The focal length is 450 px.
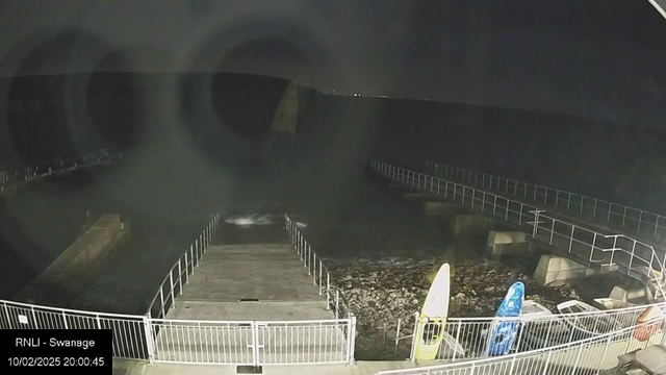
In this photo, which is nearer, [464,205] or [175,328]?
[175,328]

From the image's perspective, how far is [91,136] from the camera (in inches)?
2053

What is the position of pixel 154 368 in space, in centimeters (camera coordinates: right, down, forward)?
(-249, 252, 634)

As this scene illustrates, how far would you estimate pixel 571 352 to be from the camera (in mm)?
6391

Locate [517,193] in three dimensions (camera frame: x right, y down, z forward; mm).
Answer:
(10042, 311, 24703)

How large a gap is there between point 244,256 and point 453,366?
29.0 ft

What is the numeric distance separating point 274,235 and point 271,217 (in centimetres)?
378

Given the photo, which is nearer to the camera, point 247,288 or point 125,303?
point 247,288

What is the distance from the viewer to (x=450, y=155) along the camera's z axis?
50094mm

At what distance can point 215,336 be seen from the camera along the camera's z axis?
23.6 ft

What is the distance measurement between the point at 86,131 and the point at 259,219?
4114 centimetres

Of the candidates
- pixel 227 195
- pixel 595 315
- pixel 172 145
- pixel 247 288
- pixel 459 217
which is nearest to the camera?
pixel 595 315

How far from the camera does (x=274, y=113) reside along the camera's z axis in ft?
214

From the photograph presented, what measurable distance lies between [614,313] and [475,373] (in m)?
4.04

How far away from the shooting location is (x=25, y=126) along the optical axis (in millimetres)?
42875

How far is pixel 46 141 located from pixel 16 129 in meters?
2.71

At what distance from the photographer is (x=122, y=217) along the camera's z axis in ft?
65.6

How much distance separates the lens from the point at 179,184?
1229 inches

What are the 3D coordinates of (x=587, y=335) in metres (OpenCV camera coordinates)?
(4.91, 2.86, 8.77)

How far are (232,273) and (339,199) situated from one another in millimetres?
16430

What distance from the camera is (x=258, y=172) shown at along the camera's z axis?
39.6m

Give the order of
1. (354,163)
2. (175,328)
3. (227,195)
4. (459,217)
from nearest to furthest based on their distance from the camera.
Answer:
1. (175,328)
2. (459,217)
3. (227,195)
4. (354,163)

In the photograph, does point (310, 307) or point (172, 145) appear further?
point (172, 145)
